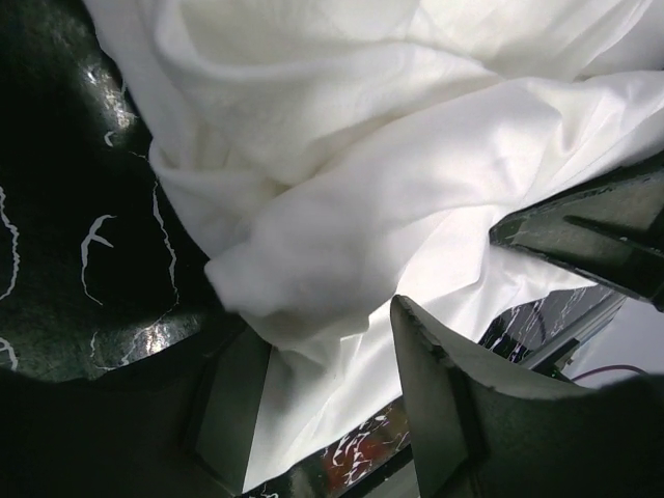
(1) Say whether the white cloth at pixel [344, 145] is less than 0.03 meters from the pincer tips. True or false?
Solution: False.
